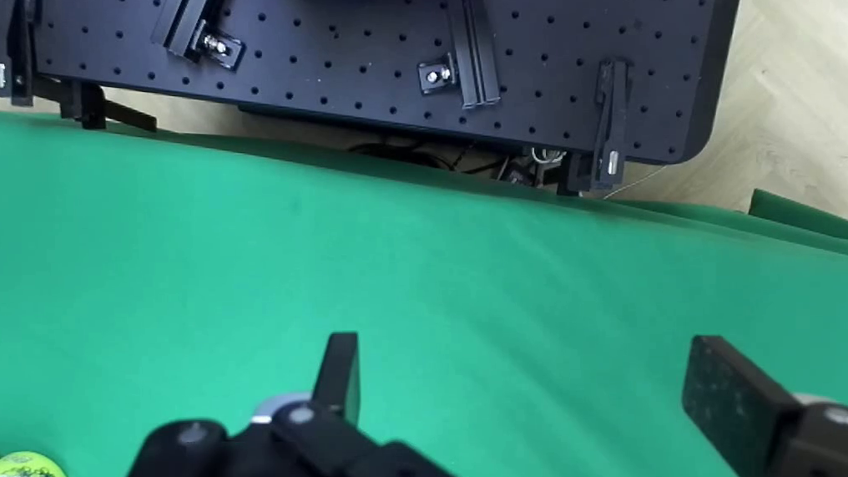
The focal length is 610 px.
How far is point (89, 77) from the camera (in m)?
0.534
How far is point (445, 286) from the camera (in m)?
0.553
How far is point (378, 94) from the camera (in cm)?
52.5
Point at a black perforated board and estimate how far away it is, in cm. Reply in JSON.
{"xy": [336, 45], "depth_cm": 52.0}
